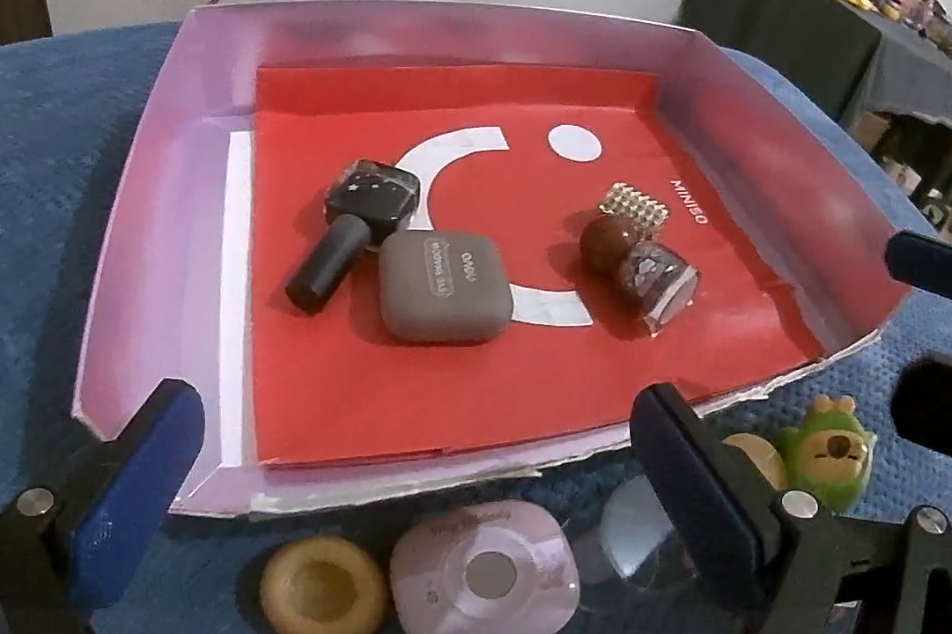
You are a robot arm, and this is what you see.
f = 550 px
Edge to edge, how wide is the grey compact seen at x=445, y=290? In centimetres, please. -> 4.8cm
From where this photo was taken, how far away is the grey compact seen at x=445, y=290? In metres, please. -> 0.196m
